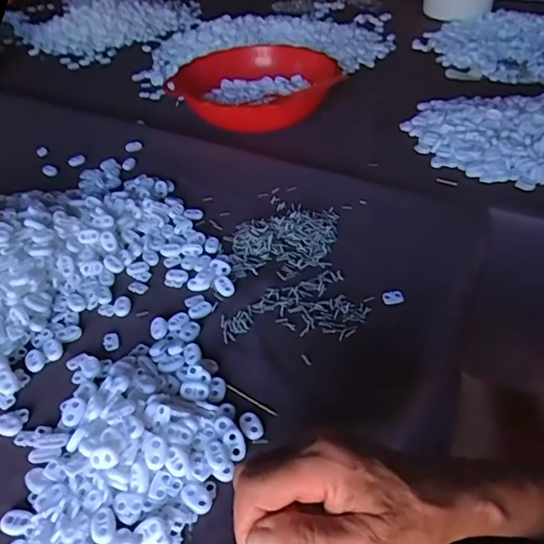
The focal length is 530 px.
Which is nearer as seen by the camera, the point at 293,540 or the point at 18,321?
the point at 293,540

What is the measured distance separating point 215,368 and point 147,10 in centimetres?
103.5

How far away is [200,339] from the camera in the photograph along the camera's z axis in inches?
18.21

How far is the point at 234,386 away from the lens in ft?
1.412

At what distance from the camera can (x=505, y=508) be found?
0.894 ft

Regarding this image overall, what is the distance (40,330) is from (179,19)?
965 mm

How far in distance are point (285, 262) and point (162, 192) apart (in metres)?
0.195

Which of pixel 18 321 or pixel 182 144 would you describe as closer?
pixel 18 321

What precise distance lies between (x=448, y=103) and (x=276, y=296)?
1.546 ft

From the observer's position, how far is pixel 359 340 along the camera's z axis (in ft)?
1.524

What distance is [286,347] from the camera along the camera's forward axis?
459 millimetres

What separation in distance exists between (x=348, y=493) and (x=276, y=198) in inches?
17.04

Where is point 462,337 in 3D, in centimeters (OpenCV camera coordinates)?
(17.6, 6.1, 49.2)

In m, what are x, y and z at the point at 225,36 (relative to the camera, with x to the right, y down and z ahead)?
(-0.088, -0.442, 0.996)

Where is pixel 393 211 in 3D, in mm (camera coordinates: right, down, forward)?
(134, -67, 586)

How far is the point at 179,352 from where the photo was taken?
449mm

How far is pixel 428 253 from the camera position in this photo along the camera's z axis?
543mm

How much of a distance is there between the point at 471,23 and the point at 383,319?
0.805 m

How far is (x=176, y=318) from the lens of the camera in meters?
0.484

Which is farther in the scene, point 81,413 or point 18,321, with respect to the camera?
point 18,321

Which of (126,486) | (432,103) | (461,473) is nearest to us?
(461,473)

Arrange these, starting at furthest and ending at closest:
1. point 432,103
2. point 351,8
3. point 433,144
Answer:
point 351,8 → point 432,103 → point 433,144

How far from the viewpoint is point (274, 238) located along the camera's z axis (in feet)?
1.849
